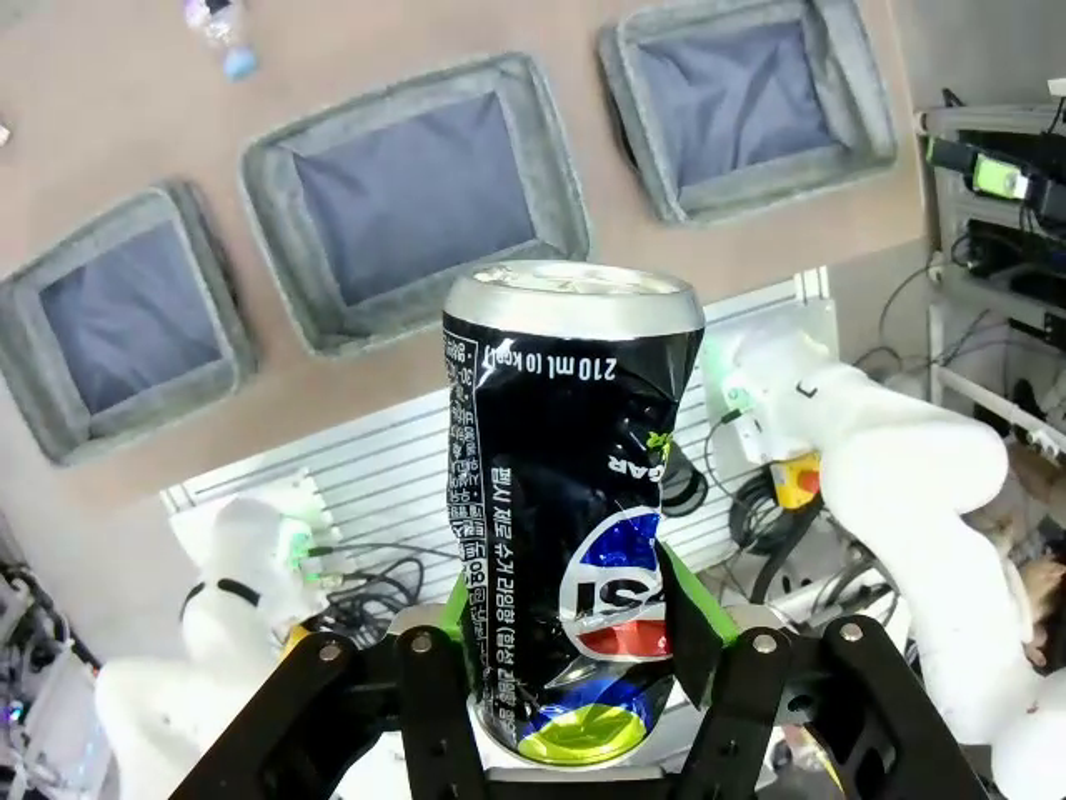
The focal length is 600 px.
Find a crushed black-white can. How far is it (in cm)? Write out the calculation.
Location: (567, 499)
Edges: (448, 514), (660, 514)
Size in the image = 660 - 448 = 212 px
Real size ~ 4.3 cm
Distance from the camera = focal length * real size / size in the image = 600 * 4.3 / 212 = 12.2 cm
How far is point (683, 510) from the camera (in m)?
0.84
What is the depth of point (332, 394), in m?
0.63
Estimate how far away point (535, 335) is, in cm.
10.3
